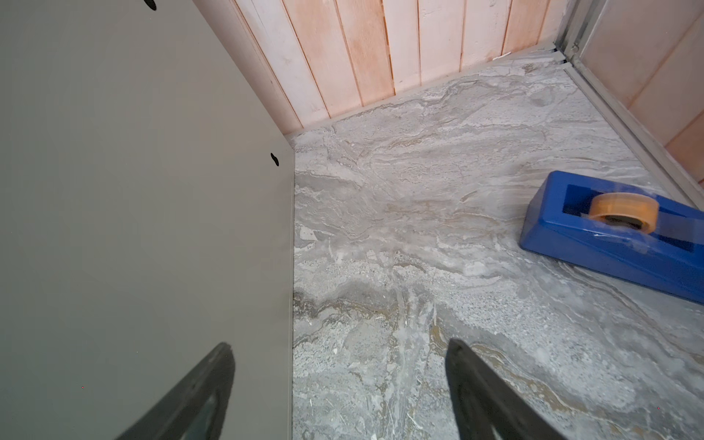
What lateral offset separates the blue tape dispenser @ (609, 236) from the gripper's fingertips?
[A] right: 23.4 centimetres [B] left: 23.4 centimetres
A
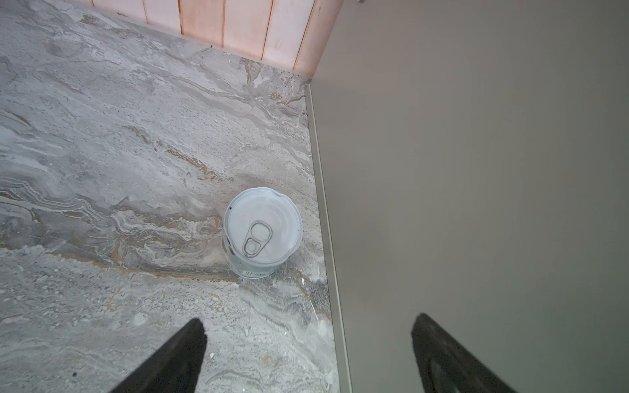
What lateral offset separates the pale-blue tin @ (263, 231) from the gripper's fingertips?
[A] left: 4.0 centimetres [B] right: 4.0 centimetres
A
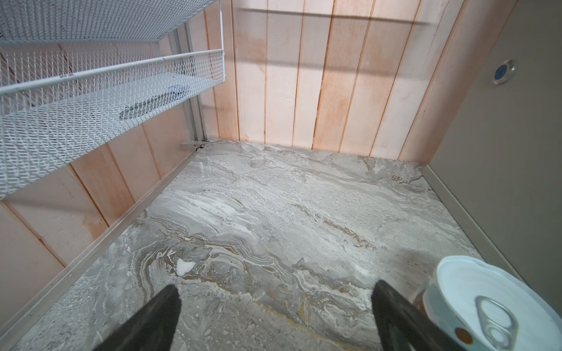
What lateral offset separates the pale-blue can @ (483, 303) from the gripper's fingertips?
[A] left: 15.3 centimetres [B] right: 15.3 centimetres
B
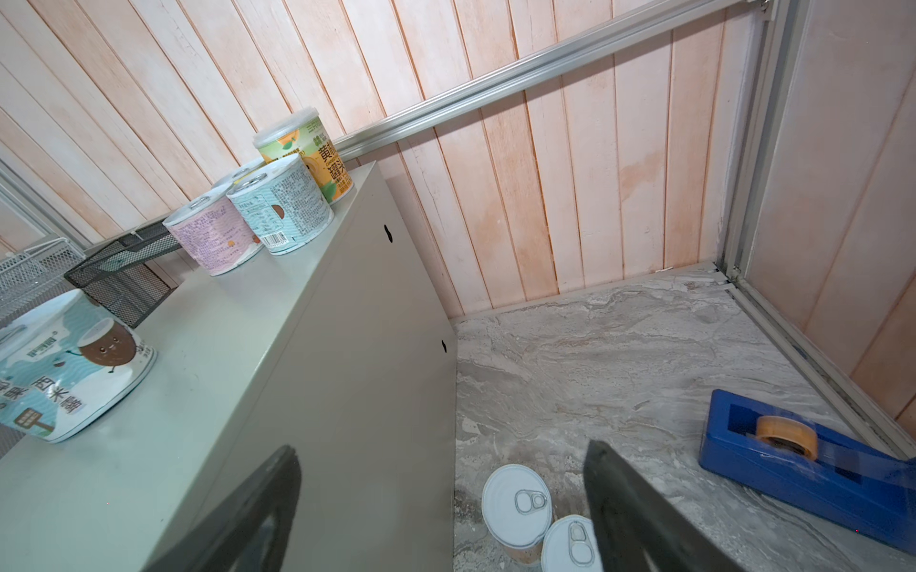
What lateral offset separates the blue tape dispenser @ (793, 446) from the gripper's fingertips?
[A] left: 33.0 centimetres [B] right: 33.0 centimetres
B
